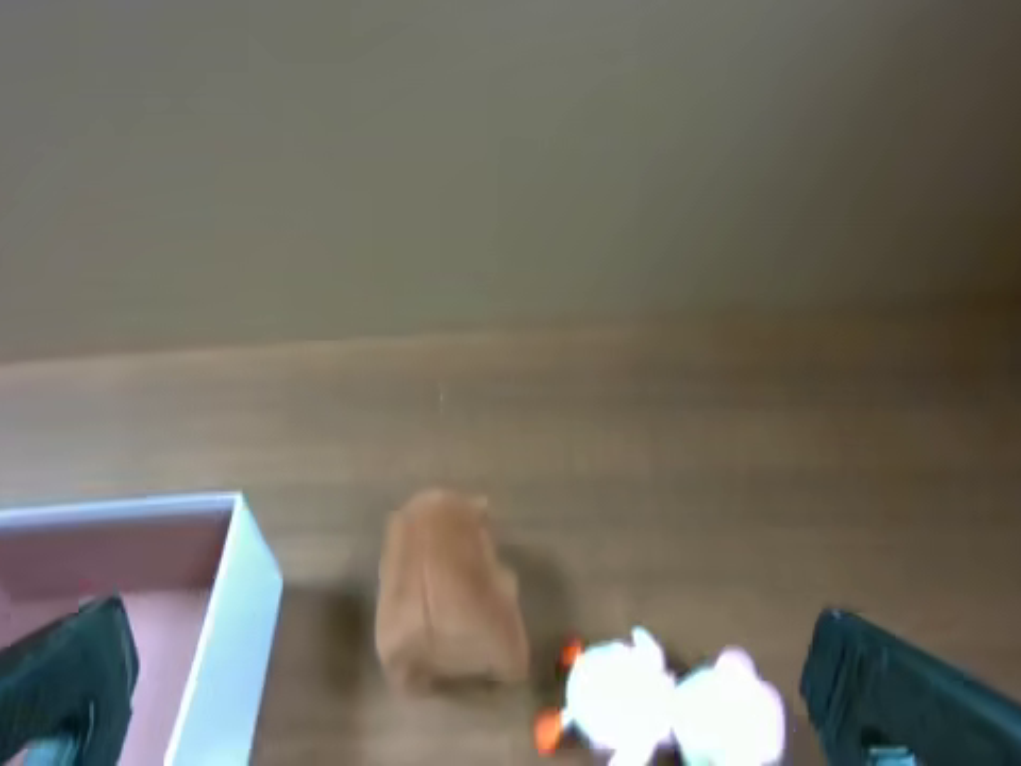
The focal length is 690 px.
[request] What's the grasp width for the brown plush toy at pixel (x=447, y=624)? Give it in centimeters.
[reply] 7.8 cm
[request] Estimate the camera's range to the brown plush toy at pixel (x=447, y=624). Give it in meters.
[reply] 0.353 m
